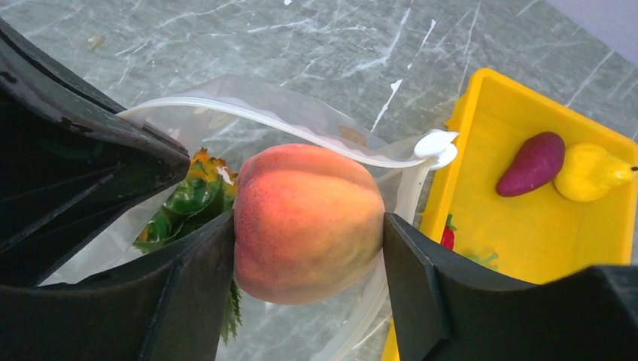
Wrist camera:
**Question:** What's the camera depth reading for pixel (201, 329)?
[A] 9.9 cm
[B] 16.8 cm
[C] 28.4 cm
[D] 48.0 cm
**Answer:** A

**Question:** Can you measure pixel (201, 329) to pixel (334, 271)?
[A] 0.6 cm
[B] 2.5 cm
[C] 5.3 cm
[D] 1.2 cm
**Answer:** C

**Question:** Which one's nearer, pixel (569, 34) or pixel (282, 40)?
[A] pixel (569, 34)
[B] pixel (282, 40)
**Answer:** B

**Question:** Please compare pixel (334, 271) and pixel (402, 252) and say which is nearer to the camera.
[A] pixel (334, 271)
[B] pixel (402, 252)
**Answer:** B

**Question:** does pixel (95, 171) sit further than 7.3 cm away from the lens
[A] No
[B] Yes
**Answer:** B

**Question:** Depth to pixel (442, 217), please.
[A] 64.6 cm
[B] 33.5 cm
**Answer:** B

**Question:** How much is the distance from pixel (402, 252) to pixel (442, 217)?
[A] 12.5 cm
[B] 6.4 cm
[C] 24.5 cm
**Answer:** C

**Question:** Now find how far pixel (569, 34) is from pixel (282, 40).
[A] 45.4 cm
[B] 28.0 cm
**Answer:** A

